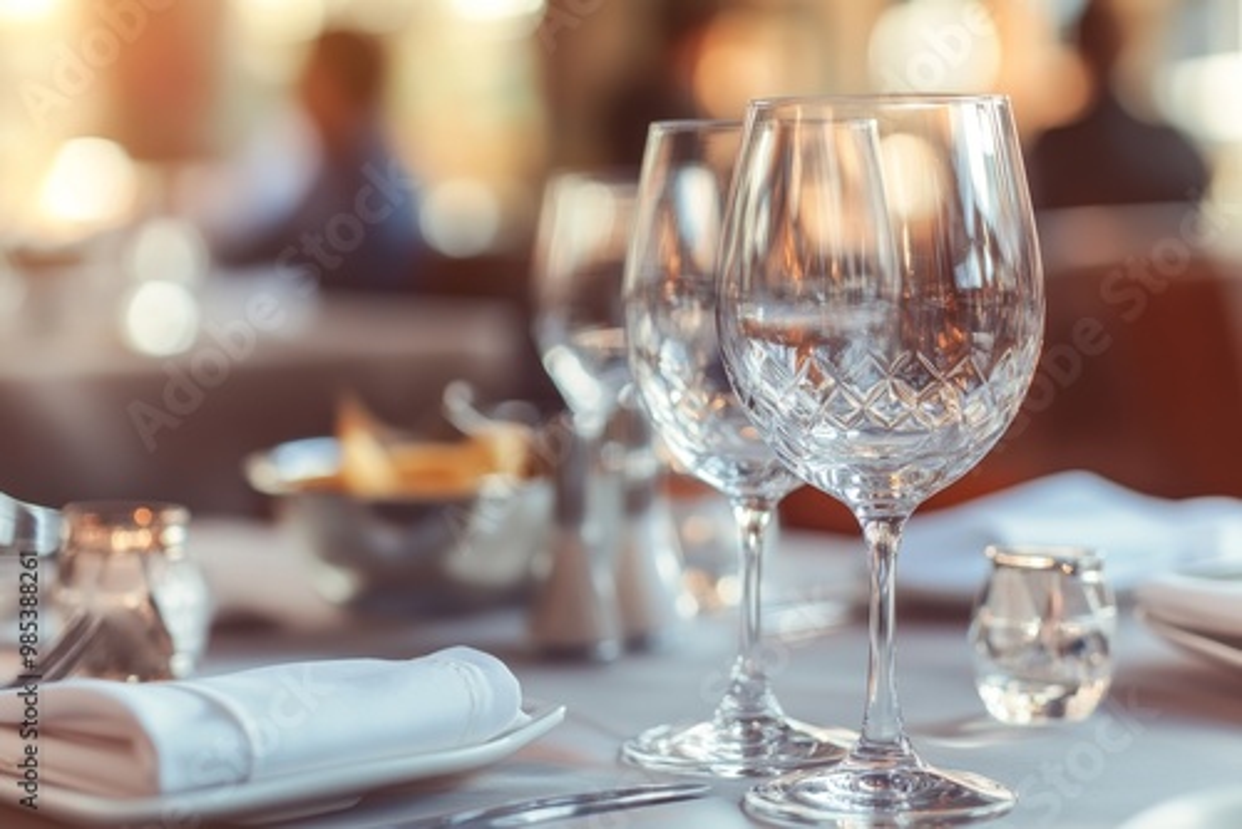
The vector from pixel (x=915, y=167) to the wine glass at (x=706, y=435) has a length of 14 cm.
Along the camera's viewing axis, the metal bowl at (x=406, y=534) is 117 cm out.
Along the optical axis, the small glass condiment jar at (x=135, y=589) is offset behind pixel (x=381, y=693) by 16 cm.
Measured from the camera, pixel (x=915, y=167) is 88 cm away.
